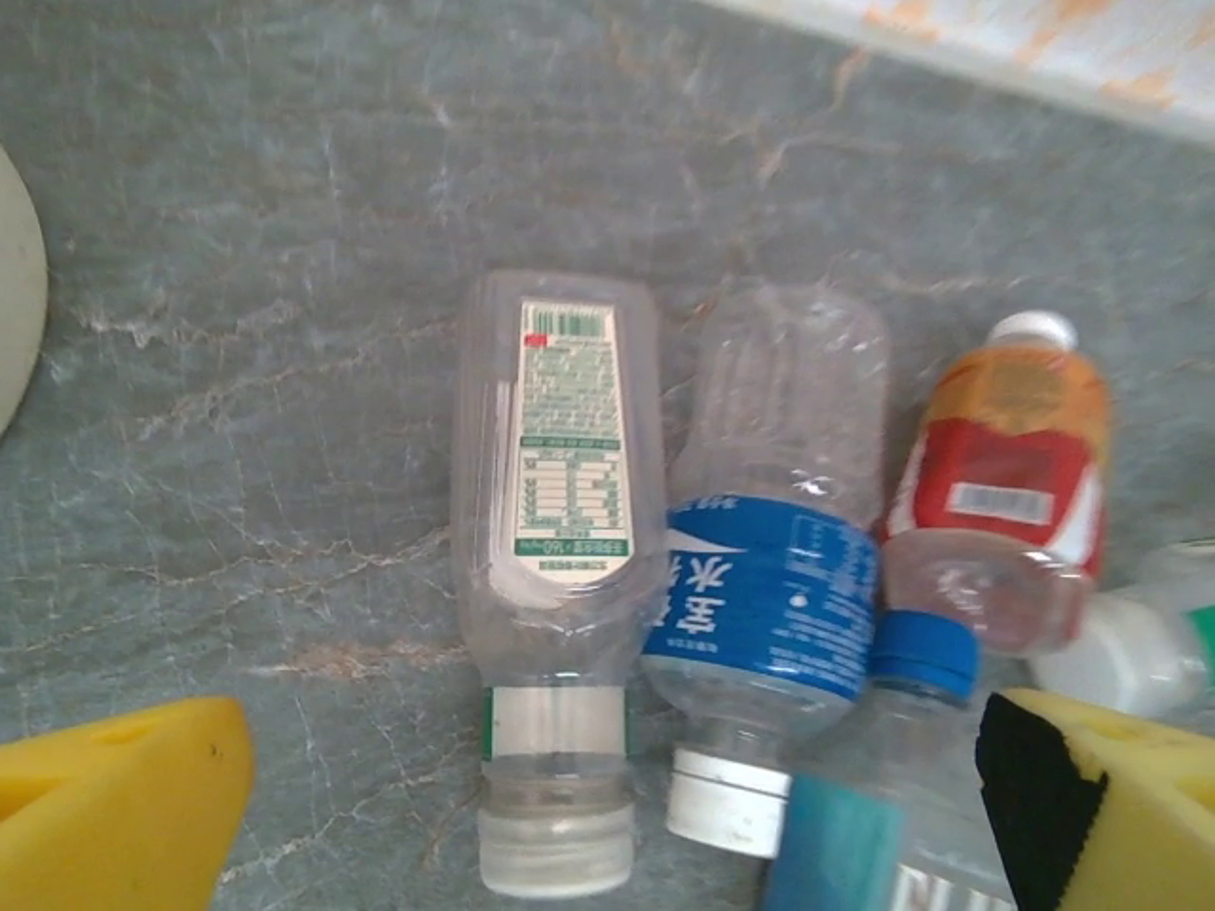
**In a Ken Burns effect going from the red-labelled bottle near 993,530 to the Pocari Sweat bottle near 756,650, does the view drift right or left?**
left

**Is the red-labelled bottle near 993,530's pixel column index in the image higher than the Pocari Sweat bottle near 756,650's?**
yes

